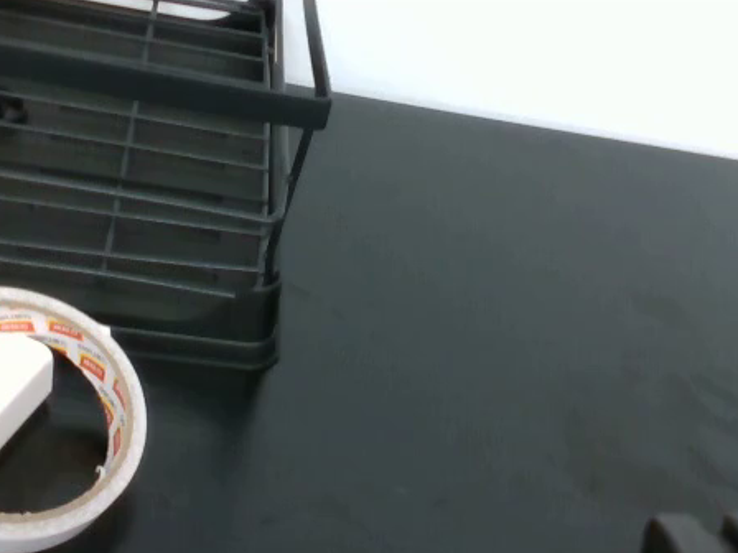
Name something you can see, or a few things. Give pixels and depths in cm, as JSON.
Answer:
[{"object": "rack", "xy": [74, 152], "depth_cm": 52.0}]

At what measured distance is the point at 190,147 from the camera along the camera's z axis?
1.812 feet

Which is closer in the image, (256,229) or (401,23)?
(256,229)

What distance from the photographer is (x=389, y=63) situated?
0.68 meters

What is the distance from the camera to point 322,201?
0.56 m

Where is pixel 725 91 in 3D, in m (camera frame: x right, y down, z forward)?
(0.247, -0.128, 0.720)

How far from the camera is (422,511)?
15.82 inches

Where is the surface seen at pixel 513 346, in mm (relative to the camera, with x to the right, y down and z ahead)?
(72, 35, 501)

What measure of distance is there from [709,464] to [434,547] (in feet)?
0.52

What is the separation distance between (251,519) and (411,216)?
241 mm

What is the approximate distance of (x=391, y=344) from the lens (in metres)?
0.48

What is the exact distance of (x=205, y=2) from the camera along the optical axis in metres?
0.66

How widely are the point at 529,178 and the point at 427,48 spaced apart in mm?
118

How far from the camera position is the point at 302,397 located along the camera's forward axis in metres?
0.43

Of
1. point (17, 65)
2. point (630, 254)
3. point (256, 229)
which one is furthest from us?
point (630, 254)

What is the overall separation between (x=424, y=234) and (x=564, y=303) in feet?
0.28

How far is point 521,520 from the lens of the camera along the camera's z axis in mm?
413

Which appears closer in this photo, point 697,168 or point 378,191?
point 378,191
